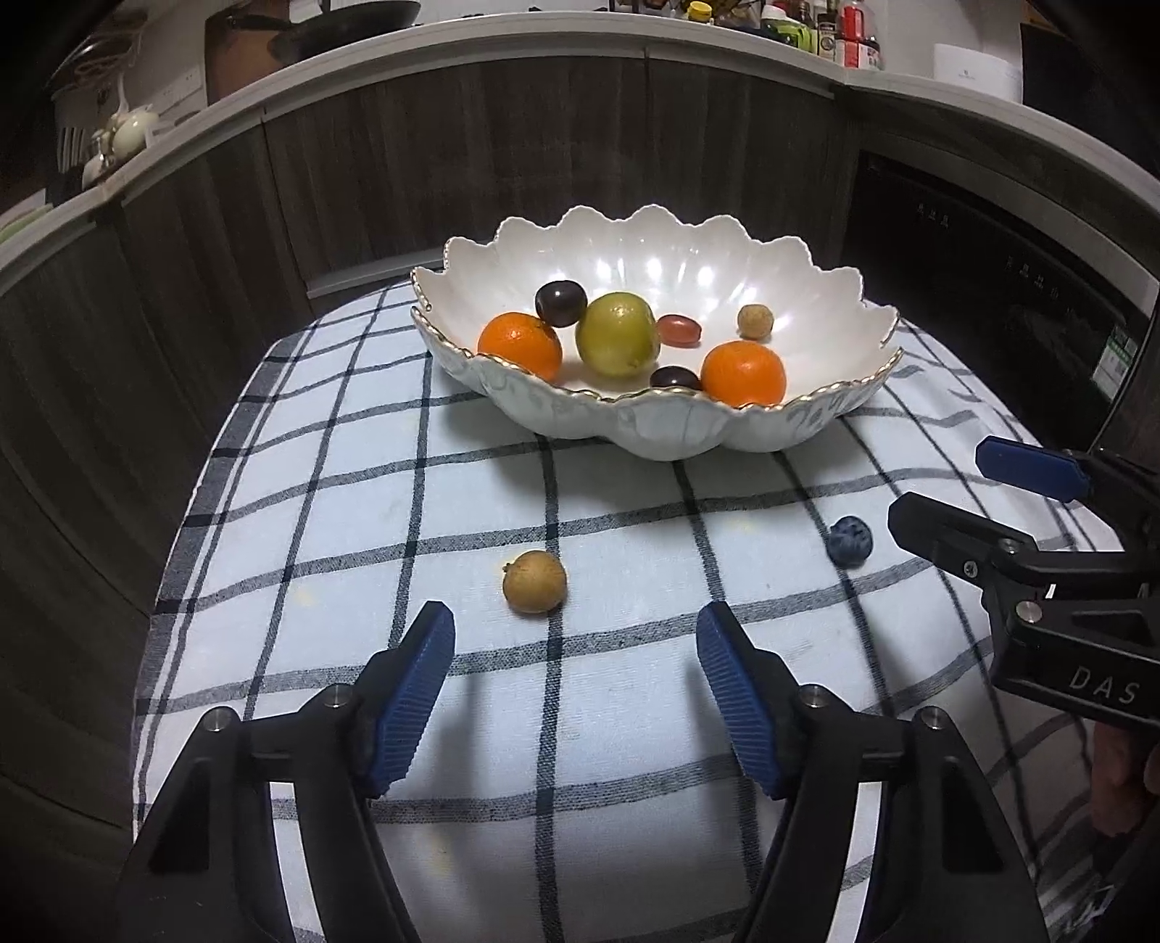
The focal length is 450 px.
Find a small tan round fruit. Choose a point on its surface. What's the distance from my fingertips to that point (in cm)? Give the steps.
Where the fingertips would meet: pixel (574, 609), depth ≈ 13.1 cm
Small tan round fruit: pixel (533, 577), depth ≈ 15.1 cm
Forward = object depth - fingertip depth = 15.1 - 13.1 = 2.0 cm
Right of the fingertips ≈ -1.4 cm
Down from the fingertips ≈ -0.6 cm
Distance = √(forward² + right² + down²) = √(2.0² + (-1.4)² + (-0.6)²) = 2.5 cm
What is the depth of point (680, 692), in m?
0.137
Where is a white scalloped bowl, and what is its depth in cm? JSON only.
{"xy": [831, 339], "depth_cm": 24.1}
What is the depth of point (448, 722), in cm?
13.1
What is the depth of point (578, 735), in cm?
12.8
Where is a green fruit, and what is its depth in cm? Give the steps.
Location: (618, 342)
Edge pixels: (576, 345), (655, 325)
Span in pixels = √((655 - 576)² + (345 - 325)²) = 81 px
Physical span ≈ 4.3 cm
Distance from the camera = focal length · physical span / span in pixels = 450 · 4.3 / 81 = 23.9 cm
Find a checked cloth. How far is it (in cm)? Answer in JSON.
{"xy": [573, 797], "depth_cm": 11.3}
